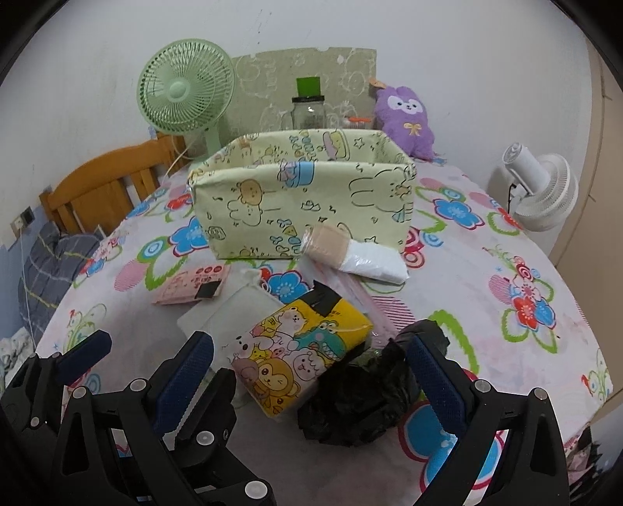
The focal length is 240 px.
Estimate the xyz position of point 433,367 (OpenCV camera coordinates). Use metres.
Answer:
(0.050, 0.041, 0.081)

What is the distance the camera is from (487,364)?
13.5 cm

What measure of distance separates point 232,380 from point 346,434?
0.214 ft

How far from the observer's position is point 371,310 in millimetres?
172

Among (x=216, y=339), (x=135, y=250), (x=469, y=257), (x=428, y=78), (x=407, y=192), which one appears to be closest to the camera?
(x=216, y=339)

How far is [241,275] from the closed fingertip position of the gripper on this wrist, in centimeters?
9.1

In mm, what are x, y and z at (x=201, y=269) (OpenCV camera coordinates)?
(-104, 2, 213)

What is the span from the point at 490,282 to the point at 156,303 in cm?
33.7

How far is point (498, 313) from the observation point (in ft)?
0.544

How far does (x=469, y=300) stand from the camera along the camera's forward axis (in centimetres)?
18.2

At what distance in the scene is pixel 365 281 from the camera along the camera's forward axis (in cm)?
20.9

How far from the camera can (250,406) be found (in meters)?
0.135

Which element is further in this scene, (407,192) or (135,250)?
(135,250)

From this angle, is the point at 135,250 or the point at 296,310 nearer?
the point at 296,310

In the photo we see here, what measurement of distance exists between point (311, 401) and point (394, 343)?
5.4 cm

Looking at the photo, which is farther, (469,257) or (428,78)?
(428,78)

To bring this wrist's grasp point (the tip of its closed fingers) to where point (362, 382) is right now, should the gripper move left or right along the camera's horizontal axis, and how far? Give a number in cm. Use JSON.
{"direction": "right", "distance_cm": 2.6}

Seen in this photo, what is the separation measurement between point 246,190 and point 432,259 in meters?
0.191

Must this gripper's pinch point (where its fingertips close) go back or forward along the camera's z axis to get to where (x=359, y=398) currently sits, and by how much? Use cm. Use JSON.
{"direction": "back", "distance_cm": 2.2}

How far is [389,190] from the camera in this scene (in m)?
0.175

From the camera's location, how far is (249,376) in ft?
0.353

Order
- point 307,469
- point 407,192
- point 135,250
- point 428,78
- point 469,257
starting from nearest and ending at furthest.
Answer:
point 307,469 → point 407,192 → point 469,257 → point 135,250 → point 428,78

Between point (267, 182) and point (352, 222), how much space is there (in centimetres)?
7.8

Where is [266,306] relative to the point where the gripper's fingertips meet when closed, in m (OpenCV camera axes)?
(-0.032, -0.008, 0.041)

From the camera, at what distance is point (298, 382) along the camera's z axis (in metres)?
0.104

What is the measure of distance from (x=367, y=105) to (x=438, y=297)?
1.892ft

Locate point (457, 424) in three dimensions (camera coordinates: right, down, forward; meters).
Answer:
(0.049, 0.053, 0.055)
